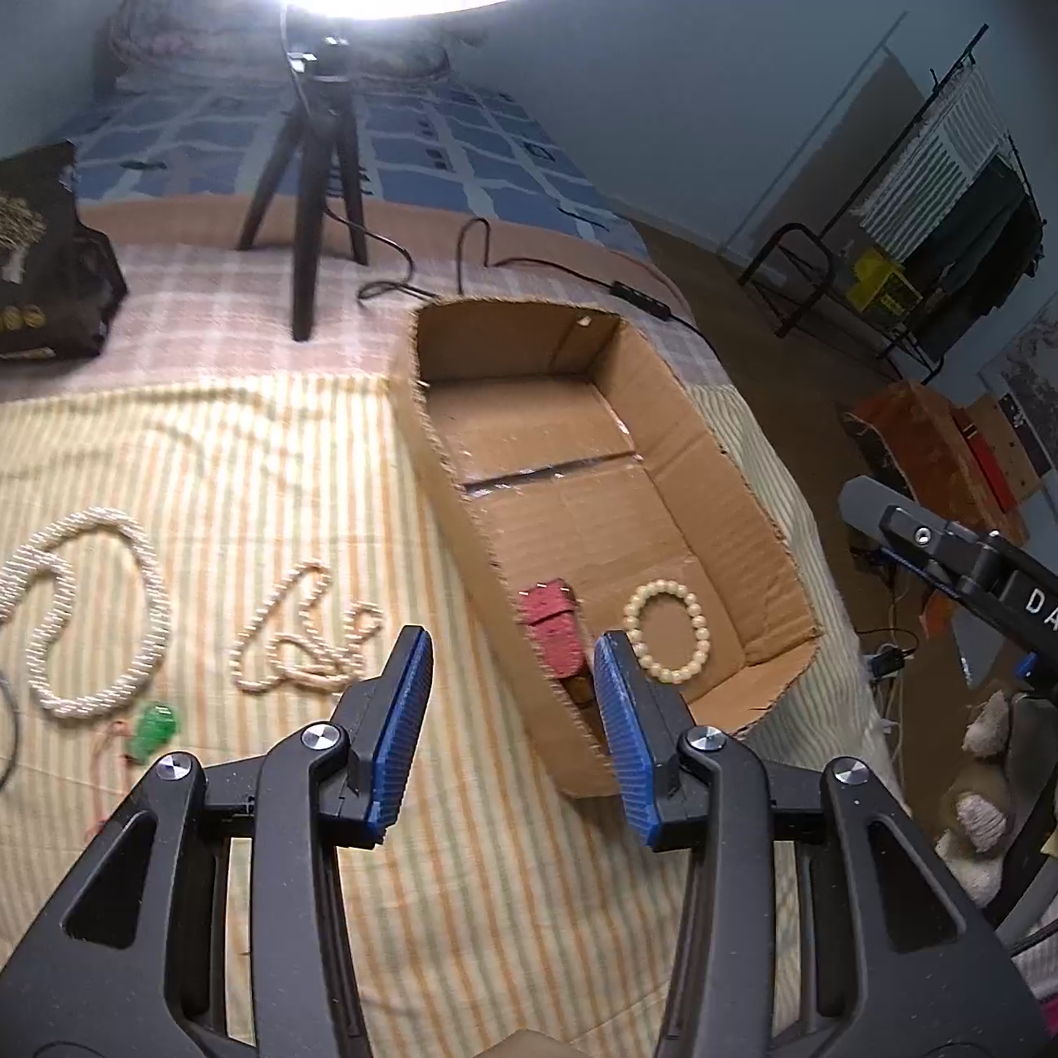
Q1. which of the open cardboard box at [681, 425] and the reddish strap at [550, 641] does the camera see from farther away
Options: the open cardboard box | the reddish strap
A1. the open cardboard box

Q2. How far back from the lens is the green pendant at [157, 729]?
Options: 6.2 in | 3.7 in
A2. 6.2 in

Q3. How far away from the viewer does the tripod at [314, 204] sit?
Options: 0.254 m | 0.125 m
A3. 0.254 m

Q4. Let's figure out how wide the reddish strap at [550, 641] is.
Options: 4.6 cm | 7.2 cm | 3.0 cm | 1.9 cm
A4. 1.9 cm

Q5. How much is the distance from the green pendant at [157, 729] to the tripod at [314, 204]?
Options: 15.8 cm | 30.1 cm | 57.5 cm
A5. 30.1 cm

